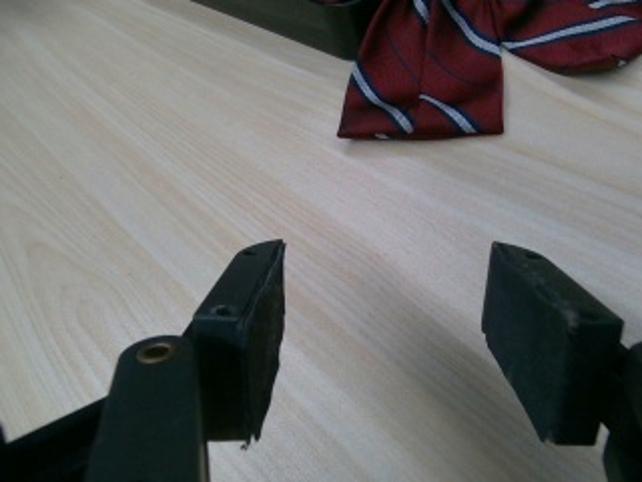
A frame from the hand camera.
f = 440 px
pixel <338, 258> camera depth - 162 millimeters
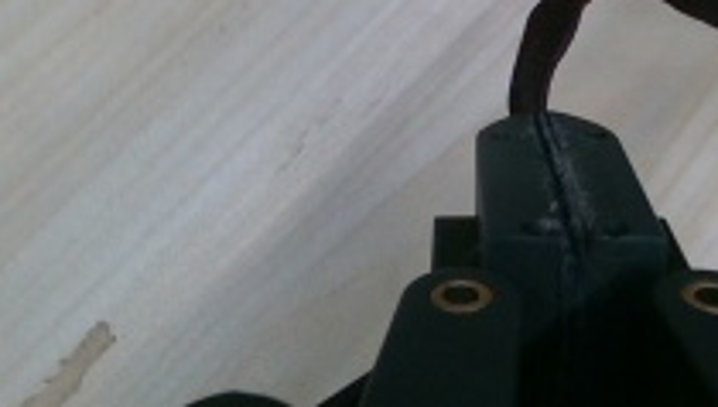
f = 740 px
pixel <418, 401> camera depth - 62 millimeters
